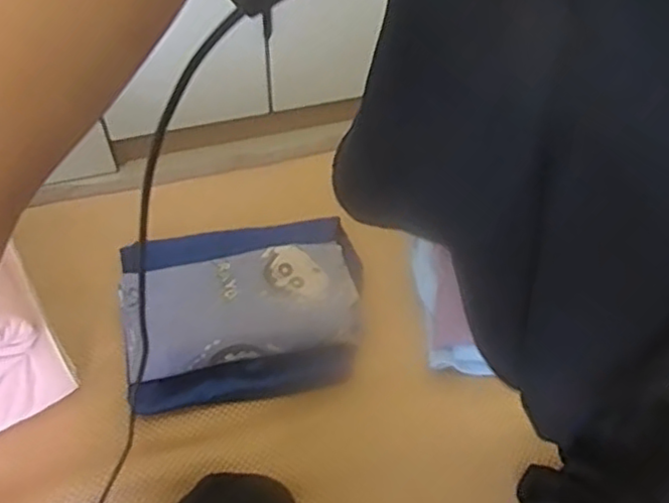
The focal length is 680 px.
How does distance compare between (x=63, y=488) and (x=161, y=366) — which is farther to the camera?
(x=161, y=366)

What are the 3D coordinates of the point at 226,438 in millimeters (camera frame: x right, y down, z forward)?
(-132, 230, 830)

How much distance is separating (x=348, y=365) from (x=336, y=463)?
0.125m

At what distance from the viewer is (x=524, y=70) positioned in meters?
0.349

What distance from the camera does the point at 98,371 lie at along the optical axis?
0.872m

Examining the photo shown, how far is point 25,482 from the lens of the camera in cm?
77.6

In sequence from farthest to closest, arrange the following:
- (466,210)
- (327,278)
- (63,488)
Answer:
(327,278), (63,488), (466,210)

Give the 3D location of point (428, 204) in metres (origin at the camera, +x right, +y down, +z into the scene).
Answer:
(0.059, -0.029, 0.427)

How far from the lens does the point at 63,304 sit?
97.2 cm

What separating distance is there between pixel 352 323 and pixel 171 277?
248mm

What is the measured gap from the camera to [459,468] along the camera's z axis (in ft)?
2.685

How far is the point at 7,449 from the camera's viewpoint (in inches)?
31.68

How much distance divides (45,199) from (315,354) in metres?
0.487

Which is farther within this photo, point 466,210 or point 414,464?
point 414,464

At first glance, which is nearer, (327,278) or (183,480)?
(183,480)

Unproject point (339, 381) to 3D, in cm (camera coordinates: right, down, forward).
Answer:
(0.6, 16.9, 87.6)

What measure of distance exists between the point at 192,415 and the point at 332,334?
20.5cm

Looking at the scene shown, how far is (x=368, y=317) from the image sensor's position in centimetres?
91.7

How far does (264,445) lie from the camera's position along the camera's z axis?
0.835m

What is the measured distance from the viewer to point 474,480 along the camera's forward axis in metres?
0.809

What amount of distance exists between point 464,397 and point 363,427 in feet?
0.447

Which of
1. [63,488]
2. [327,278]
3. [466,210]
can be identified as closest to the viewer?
[466,210]

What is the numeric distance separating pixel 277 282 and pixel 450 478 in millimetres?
338
